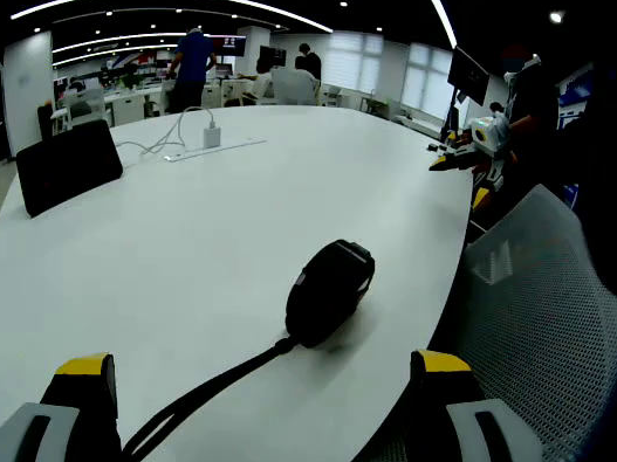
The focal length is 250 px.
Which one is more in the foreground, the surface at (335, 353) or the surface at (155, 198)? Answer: the surface at (335, 353)
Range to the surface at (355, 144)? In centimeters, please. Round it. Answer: around 82 centimetres
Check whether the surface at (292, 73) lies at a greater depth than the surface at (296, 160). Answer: yes
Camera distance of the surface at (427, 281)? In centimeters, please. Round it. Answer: around 31 centimetres
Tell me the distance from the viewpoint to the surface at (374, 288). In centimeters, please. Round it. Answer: around 29 centimetres
